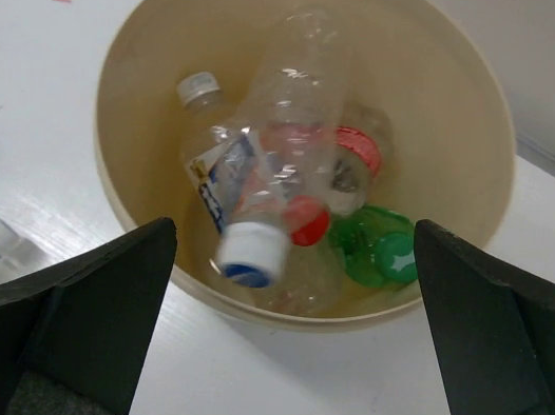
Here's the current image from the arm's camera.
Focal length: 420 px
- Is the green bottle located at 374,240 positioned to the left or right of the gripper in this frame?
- Right.
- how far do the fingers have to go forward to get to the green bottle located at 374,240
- 71 millimeters.
